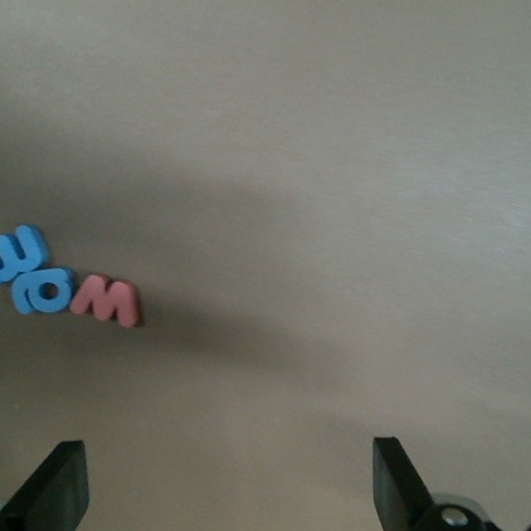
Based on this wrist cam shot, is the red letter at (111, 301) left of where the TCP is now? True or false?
True
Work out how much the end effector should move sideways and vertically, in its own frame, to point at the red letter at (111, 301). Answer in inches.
Left: 2.8 in and up: 1.2 in
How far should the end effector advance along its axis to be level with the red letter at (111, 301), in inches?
4.1 in
